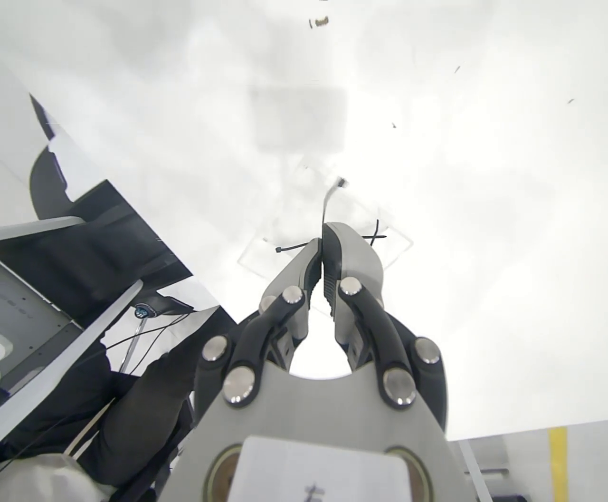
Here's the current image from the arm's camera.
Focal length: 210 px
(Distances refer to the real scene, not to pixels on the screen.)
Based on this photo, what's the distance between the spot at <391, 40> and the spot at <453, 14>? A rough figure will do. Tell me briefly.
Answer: Approximately 0.04 metres.
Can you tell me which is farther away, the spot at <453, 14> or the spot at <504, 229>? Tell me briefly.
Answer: Looks like the spot at <504, 229>.
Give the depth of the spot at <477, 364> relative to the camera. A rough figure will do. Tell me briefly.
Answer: About 0.24 metres.
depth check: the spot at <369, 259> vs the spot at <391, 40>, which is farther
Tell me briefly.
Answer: My answer is the spot at <391, 40>.
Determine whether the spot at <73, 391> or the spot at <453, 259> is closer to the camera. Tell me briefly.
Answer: The closer one is the spot at <453, 259>.
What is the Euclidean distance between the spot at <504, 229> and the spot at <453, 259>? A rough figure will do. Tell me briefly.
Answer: Somewhere around 0.04 metres.
